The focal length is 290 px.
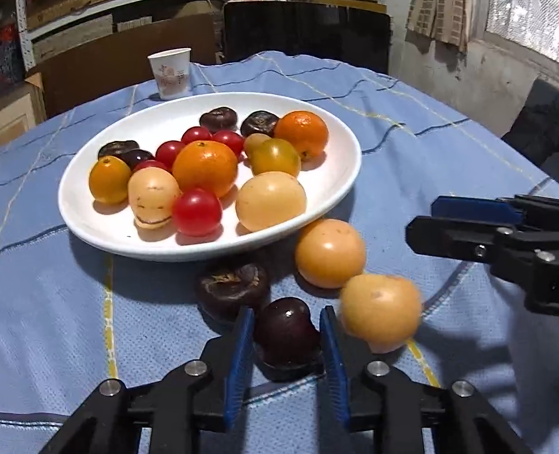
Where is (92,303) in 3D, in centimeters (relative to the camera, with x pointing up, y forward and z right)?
(-4.6, 14.6, -11.8)

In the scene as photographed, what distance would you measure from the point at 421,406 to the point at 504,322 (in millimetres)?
131

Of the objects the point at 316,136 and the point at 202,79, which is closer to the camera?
the point at 316,136

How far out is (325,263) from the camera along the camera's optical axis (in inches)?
5.81

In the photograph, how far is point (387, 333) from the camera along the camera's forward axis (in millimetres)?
110

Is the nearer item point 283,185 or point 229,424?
point 229,424

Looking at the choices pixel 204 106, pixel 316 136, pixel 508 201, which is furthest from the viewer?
pixel 204 106

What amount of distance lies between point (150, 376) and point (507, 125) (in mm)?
1595

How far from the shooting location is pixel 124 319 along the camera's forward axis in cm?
14.1

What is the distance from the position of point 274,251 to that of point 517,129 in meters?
1.307

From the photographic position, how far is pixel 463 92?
3.821 ft

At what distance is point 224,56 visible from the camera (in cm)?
113.8

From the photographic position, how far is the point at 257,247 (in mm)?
153

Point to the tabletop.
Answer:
[35,310]

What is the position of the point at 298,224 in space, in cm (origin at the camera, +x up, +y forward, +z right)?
(0.1, 15.0, 1.0)

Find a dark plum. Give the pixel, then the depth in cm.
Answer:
[287,331], 11.4 cm

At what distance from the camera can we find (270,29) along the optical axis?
1.085 metres

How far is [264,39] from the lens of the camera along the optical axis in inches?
43.63

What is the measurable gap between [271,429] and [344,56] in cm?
163.9
